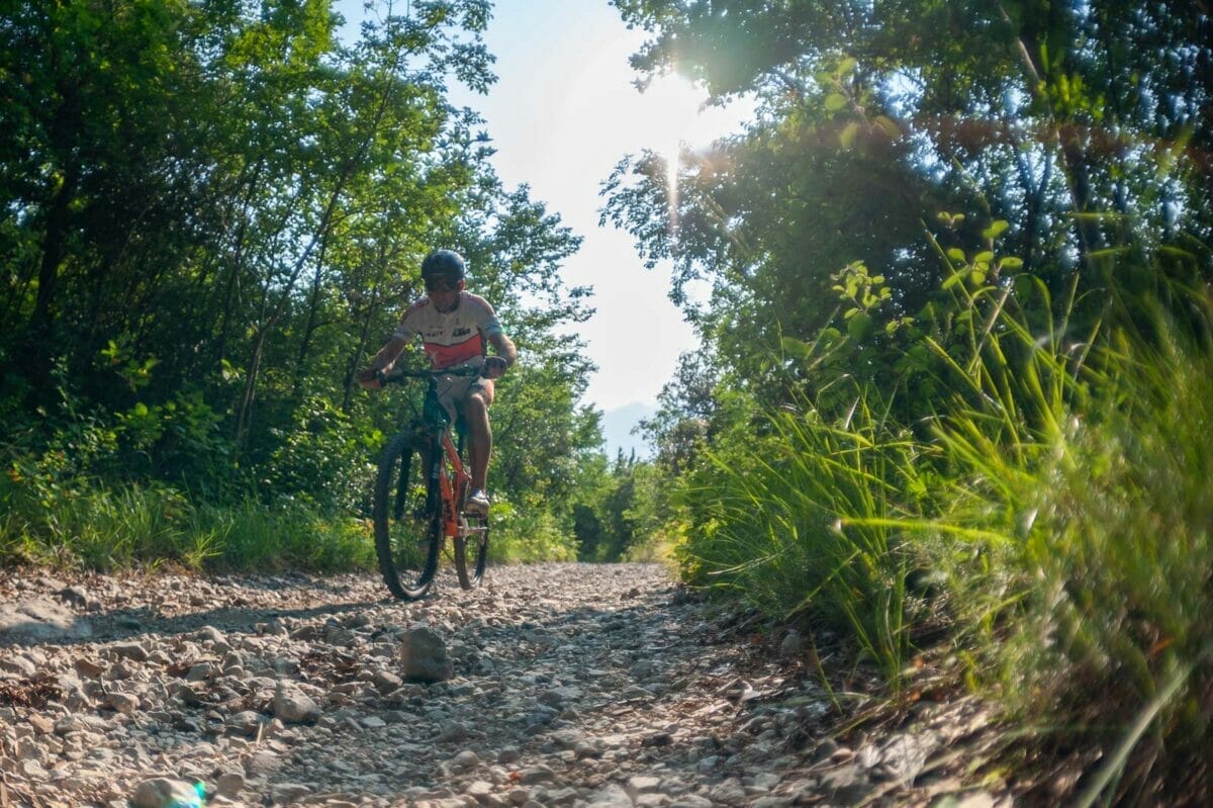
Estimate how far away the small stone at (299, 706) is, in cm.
318.2
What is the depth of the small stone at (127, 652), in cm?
377.0
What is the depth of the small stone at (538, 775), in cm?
258.6
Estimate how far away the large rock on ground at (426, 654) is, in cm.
385.0
